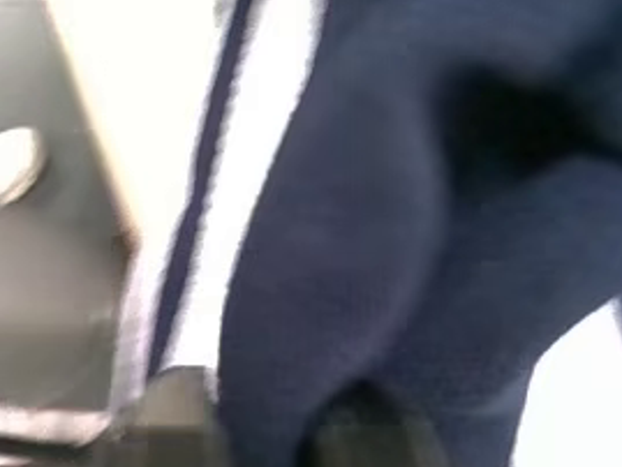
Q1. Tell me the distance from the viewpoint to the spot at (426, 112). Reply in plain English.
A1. Roughly 8.6 cm from the viewpoint.

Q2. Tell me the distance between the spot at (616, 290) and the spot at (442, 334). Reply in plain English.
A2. 1.8 cm

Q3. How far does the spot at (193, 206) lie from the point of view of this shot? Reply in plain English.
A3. It's roughly 10.5 cm from the lens.

